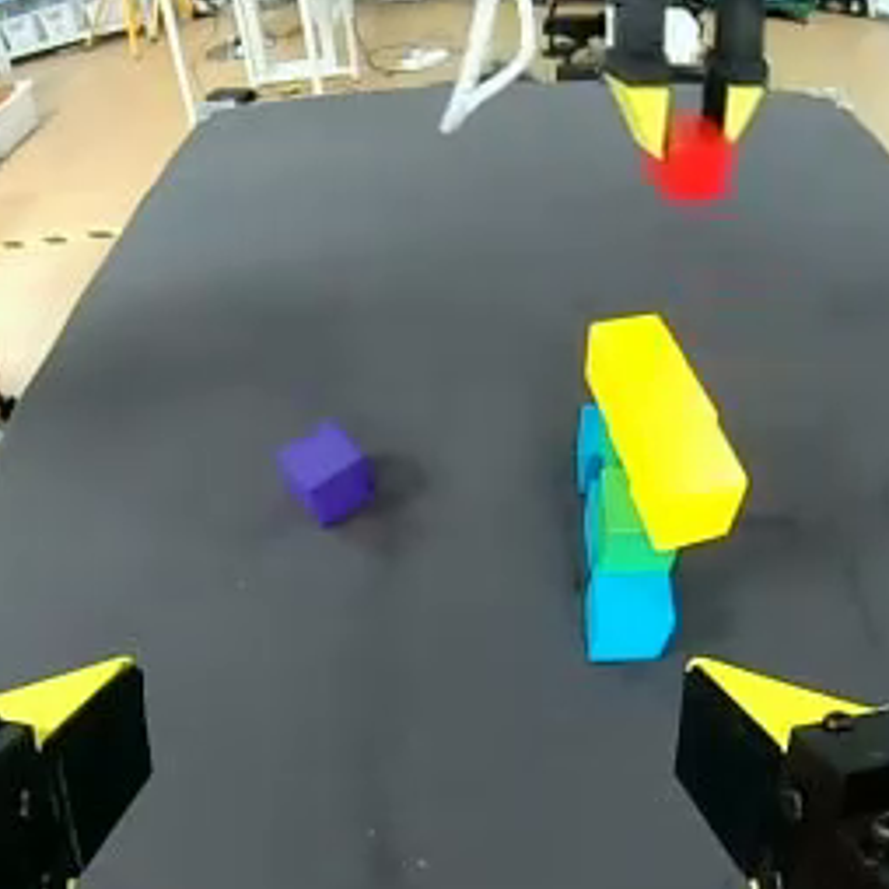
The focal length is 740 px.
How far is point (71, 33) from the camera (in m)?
3.68
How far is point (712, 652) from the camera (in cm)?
28.2
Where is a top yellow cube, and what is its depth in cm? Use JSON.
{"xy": [670, 439], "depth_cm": 24.9}
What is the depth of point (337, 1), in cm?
293.1
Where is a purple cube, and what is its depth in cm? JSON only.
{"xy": [327, 470], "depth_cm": 32.9}
